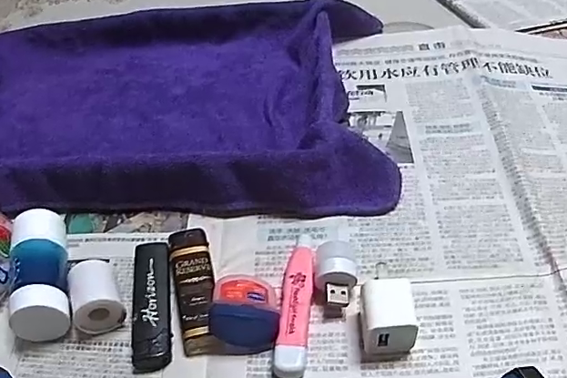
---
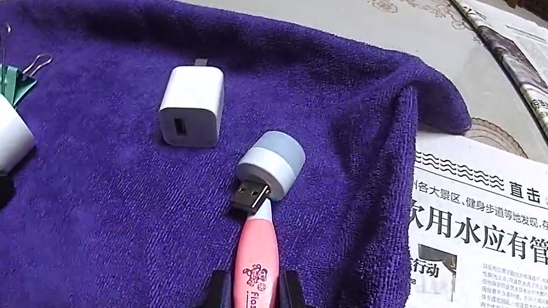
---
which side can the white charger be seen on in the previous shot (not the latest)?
right

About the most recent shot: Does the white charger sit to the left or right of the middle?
left

